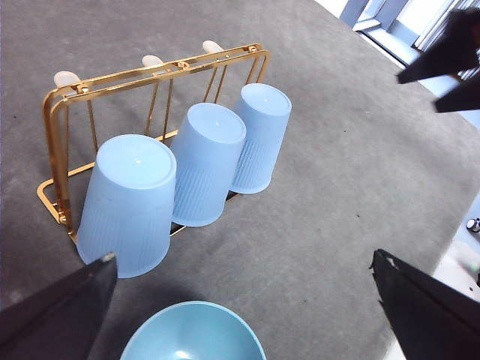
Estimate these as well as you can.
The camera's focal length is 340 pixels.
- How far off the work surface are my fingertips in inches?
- The tool tip's height over the work surface is 9.7 in.
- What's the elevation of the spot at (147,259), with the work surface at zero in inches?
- Measured up from the work surface, the spot at (147,259) is at 2.6 in.
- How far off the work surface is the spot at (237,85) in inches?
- The spot at (237,85) is 0.0 in above the work surface.
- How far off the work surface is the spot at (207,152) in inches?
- Measured up from the work surface, the spot at (207,152) is at 5.4 in.
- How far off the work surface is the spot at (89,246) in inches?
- The spot at (89,246) is 2.6 in above the work surface.
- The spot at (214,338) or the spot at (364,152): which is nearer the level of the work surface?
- Of the spot at (214,338) and the spot at (364,152), the spot at (364,152) is lower.
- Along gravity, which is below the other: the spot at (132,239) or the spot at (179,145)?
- The one that's lower is the spot at (132,239).
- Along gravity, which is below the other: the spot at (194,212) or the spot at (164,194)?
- Of the spot at (194,212) and the spot at (164,194), the spot at (194,212) is lower.
